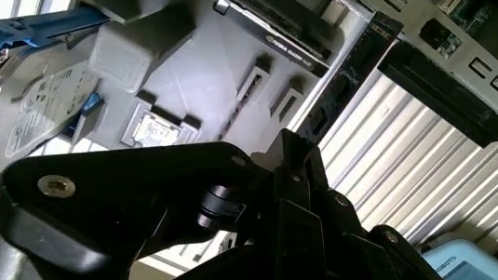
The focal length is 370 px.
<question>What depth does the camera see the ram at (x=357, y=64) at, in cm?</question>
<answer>13 centimeters</answer>
